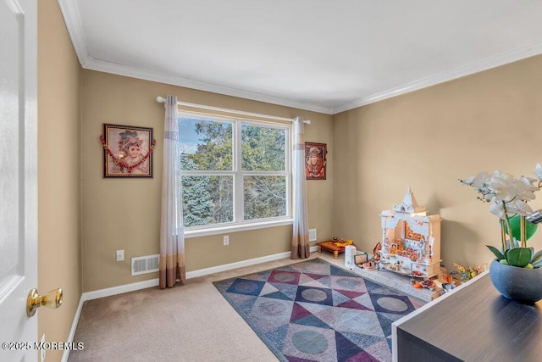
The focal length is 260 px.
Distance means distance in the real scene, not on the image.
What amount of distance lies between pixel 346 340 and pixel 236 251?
1957mm

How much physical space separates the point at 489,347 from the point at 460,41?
2.59m

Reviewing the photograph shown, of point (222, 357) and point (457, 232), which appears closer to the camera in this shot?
point (222, 357)

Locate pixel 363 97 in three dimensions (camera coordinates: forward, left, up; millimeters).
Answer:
(3980, -1401, 1267)

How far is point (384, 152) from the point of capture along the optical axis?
3811 mm

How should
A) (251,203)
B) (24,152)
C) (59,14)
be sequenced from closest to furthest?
1. (24,152)
2. (59,14)
3. (251,203)

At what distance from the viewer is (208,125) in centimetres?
355

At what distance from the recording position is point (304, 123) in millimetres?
4211

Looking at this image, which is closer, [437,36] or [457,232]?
[437,36]

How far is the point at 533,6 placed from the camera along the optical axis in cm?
189

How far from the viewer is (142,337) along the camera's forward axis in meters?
2.12

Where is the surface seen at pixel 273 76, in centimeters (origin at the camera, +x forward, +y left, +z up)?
(320, -3, 127)

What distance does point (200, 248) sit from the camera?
3389mm

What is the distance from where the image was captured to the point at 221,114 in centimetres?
356

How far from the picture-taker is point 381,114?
3834 mm

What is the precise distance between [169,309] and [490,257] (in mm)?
3309

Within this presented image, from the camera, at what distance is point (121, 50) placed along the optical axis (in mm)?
2535

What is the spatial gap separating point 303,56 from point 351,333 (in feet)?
8.48

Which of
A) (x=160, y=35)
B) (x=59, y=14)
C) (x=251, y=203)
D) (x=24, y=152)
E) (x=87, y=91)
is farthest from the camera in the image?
(x=251, y=203)

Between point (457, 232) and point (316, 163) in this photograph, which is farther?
point (316, 163)

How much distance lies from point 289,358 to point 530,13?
3.10m

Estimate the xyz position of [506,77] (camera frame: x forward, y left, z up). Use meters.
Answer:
(2.64, -2.37, 1.04)

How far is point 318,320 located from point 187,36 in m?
2.76
